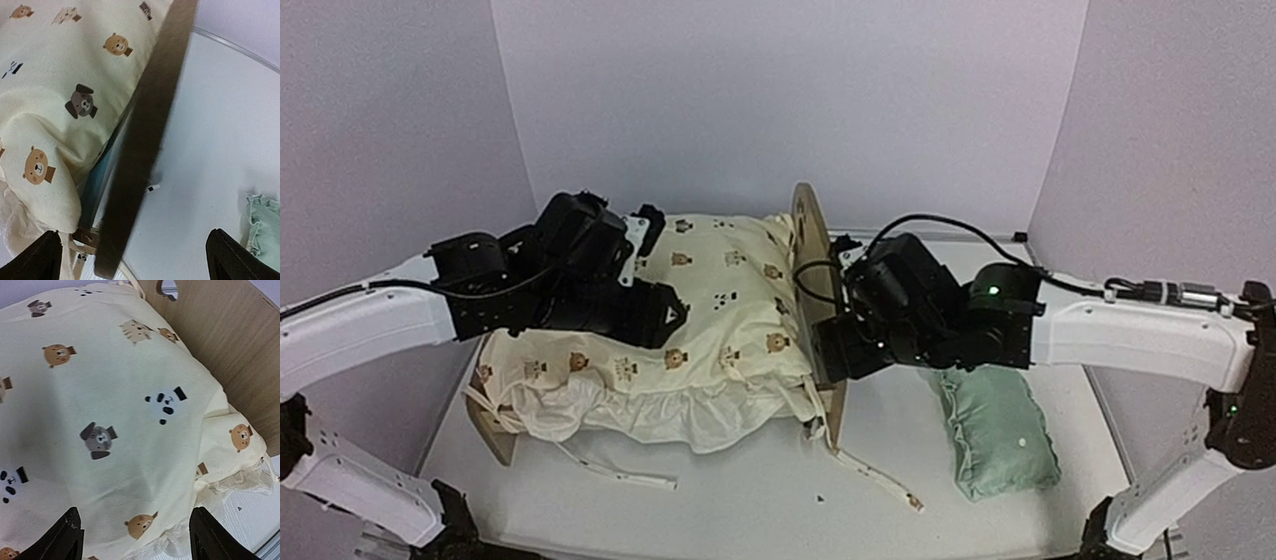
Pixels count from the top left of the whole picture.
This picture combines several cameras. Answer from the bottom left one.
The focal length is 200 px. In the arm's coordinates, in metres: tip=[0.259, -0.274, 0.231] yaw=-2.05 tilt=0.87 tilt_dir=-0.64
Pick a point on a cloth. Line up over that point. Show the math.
Cloth: pixel (133, 455)
Going straight down, the gripper lands at: (125, 512)
Gap right in the image ~ 0.005 m
Gap up in the image ~ 0.045 m
Image right, in the arm's axes = (cos(yaw), sin(yaw)) = (cos(-2.05), sin(-2.05)) = (-0.461, -0.887)
Image up, in the arm's axes = (-sin(yaw), cos(yaw)) = (0.887, -0.461)
Move = gap right * image right + gap up * image up = 0.005 * (-0.461, -0.887) + 0.045 * (0.887, -0.461) = (0.038, -0.025) m
New position = tip + move = (0.259, -0.274) + (0.038, -0.025) = (0.297, -0.299) m
Distance to move = sqrt(0.038**2 + (-0.025)**2) = 0.045 m
Lined up to begin with (within 0.02 m)? 0.045 >= 0.02, so no
